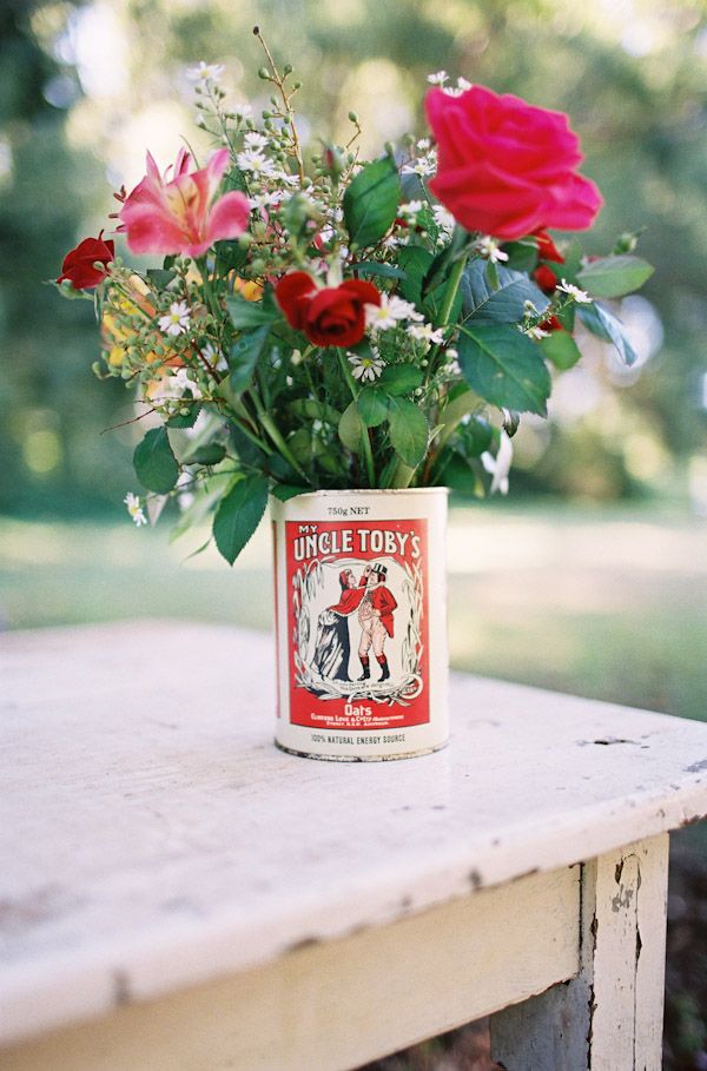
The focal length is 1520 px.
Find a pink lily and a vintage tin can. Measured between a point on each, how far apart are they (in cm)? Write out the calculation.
Pink lily: pixel (183, 209), depth ≈ 92.4 cm
Vintage tin can: pixel (362, 622), depth ≈ 97.8 cm
Difference in the image plane ≈ 27.7 cm
Depth difference = 97.8 − 92.4 = 5.4 cm
Total distance = √(difference in the image plane² + depth difference²) = √(27.7² + 5.4²) = 28.2 cm
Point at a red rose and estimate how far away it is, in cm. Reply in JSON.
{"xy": [508, 164], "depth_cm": 85.9}
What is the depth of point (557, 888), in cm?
91.6
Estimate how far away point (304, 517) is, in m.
0.995
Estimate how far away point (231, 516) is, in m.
1.009
